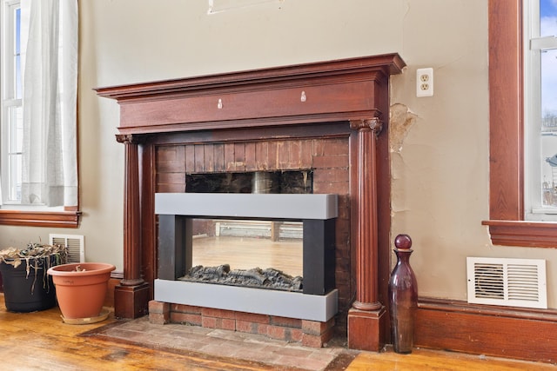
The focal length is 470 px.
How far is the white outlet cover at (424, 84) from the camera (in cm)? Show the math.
Endpoints: (424, 68), (424, 97)
True size ~ 15.6 cm
Size in the image = 97 - 68 = 29 px
Distance = focal length * true size / size in the image = 470 * 15.6 / 29 = 252.8 cm
